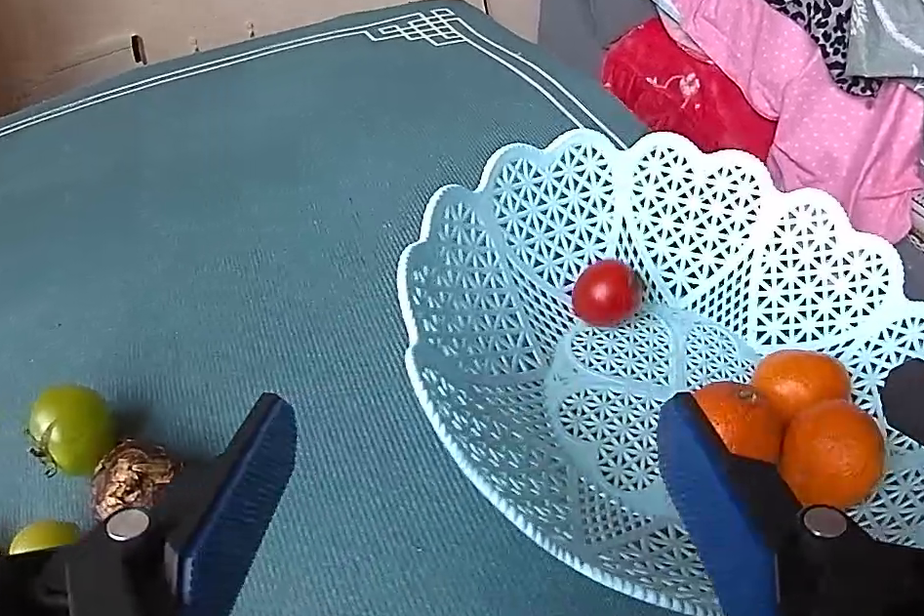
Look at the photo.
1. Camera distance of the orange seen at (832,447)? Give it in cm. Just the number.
15.9
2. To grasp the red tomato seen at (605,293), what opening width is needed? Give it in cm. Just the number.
2.8
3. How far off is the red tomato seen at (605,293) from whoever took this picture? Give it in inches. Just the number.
9.0
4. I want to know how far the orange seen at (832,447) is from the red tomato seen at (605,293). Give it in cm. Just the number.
10.5
